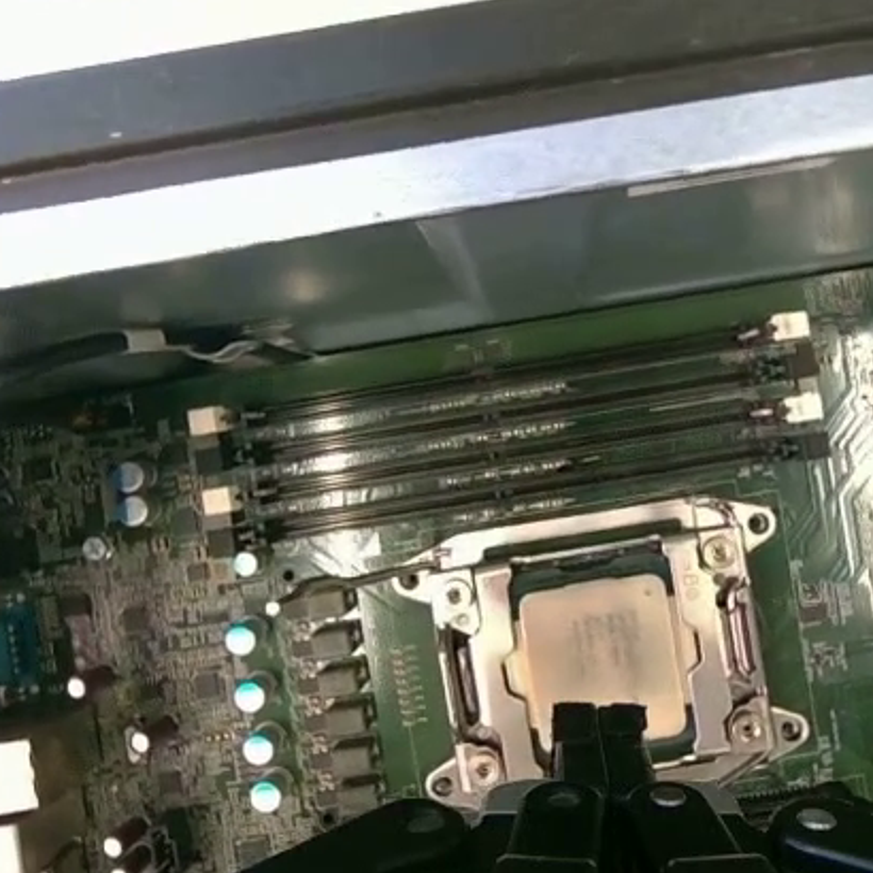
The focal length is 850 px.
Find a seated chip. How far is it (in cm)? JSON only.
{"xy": [635, 614], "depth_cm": 21.7}
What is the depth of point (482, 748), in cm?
21.9
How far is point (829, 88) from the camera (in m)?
0.077
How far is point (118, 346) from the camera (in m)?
0.177
